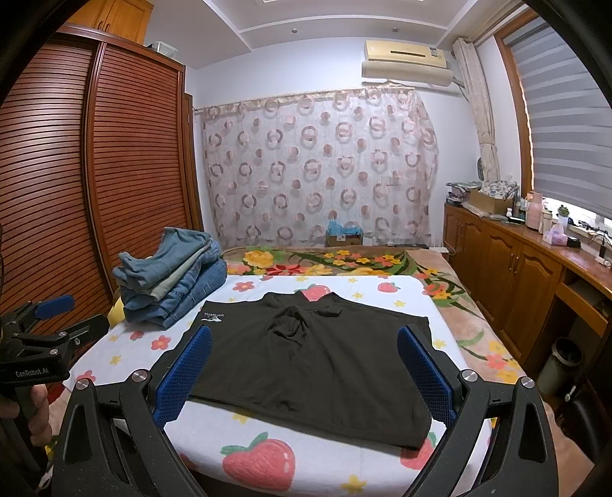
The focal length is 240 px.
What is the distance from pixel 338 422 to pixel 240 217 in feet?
7.500

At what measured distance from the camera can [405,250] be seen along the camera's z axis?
1477 millimetres

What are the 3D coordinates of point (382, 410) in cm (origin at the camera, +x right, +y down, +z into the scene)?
(8.5, 16.3, 21.6)

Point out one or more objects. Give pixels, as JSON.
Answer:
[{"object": "bin", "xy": [562, 363]}]

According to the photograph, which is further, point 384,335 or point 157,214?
point 157,214

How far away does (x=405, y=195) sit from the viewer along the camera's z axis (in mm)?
1968

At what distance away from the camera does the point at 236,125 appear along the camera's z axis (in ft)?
6.492

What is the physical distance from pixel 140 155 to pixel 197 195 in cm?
128.9

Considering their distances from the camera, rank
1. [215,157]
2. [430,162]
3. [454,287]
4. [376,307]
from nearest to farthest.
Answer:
[376,307], [454,287], [430,162], [215,157]

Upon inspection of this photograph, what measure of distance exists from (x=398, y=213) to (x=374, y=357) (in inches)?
77.94

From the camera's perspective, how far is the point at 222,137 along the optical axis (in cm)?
203.5

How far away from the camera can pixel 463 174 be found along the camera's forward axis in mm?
1799

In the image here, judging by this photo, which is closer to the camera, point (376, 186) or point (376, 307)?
point (376, 307)

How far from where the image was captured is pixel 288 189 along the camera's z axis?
2.141 metres

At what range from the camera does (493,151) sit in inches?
54.13

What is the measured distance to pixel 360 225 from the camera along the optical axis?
2.148m

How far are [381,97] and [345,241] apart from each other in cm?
139.1

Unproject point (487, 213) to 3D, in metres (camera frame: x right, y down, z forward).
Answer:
(1.320, -0.356, 1.325)
